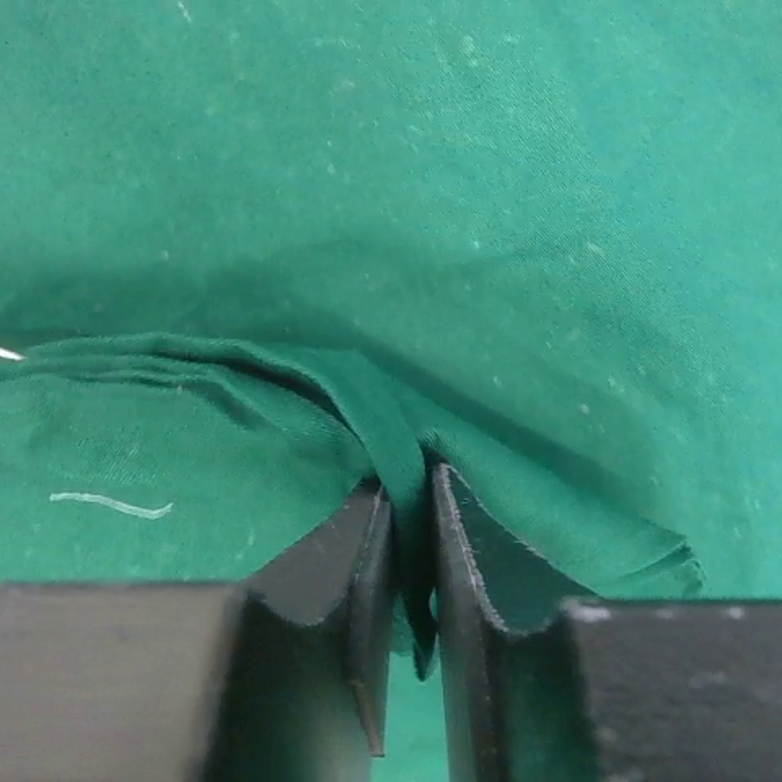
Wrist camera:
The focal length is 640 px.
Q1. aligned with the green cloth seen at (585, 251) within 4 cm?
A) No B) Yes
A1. A)

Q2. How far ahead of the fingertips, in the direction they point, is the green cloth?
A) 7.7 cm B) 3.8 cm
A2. A)

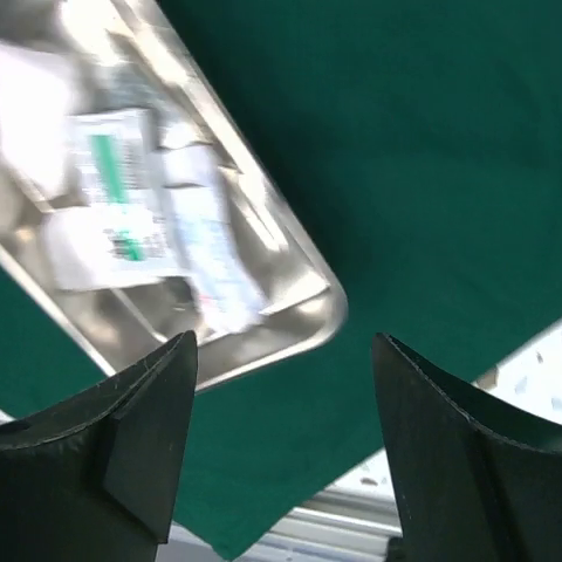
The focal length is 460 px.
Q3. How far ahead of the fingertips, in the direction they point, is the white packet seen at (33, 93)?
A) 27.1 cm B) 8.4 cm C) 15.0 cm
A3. C)

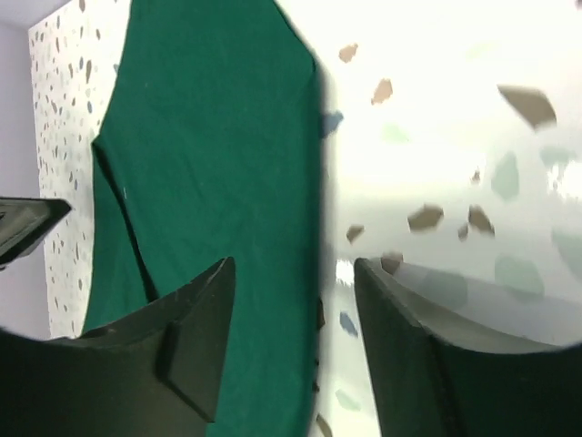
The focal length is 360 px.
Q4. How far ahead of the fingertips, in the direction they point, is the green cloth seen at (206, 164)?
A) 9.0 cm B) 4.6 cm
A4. A)

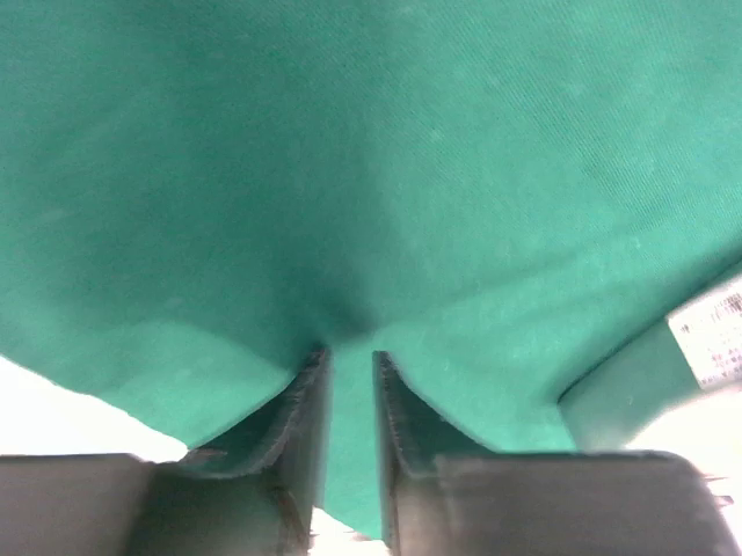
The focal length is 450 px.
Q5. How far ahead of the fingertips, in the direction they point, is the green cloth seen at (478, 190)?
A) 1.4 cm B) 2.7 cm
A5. A)

